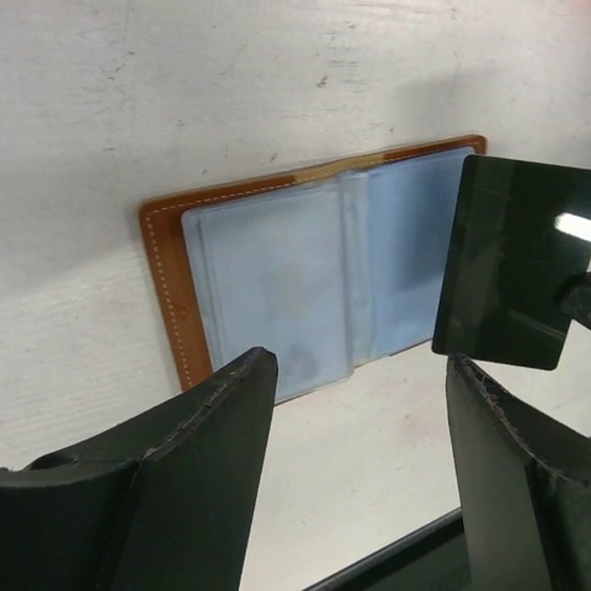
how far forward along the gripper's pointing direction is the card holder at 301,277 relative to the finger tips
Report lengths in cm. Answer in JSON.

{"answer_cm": 6.7}

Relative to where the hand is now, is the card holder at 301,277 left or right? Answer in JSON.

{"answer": "left"}

